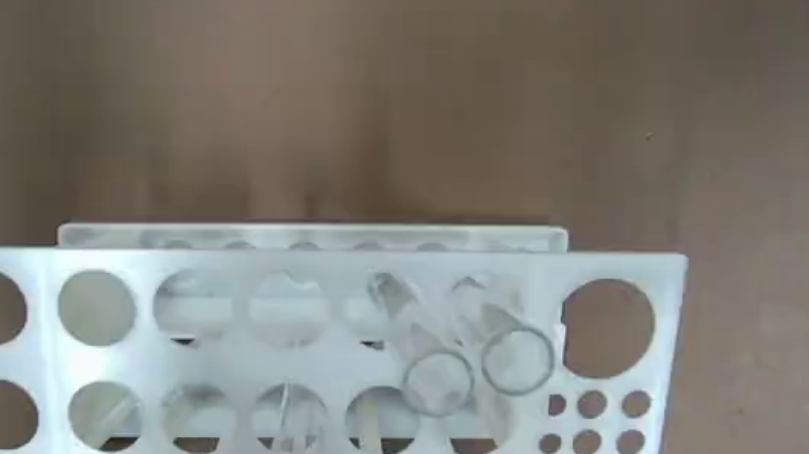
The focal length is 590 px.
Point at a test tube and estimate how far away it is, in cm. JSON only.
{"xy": [439, 380], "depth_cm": 15.4}
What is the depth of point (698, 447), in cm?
28.5
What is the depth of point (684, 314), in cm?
27.0
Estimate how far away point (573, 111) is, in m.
0.251
